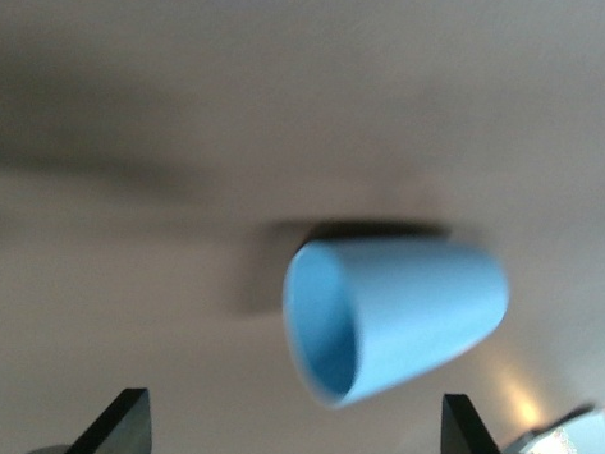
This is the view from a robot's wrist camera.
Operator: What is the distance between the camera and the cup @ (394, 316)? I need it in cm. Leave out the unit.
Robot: 21.0
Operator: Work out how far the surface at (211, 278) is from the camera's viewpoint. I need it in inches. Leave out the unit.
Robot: 10.2
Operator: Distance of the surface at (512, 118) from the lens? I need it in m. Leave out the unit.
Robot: 0.242
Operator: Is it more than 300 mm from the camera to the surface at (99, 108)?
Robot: no
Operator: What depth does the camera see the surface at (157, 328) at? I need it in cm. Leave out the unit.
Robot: 27.3
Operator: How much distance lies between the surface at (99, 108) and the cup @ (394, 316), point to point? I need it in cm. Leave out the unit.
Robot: 14.0
